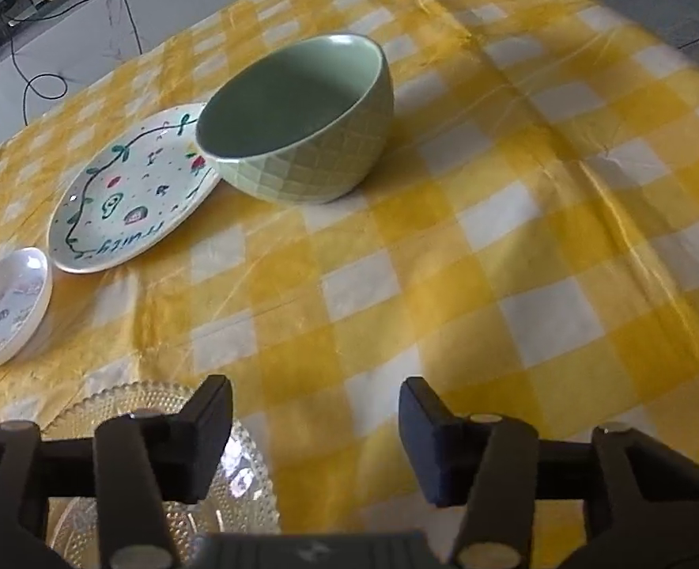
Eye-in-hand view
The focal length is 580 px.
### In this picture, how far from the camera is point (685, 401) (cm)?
16.6 centimeters

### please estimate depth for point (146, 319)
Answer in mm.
290 millimeters

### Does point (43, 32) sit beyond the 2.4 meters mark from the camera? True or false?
false

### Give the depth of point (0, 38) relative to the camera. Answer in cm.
150.9 centimeters

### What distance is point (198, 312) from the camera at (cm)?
27.8 centimeters

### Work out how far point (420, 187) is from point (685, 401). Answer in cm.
15.5 centimeters

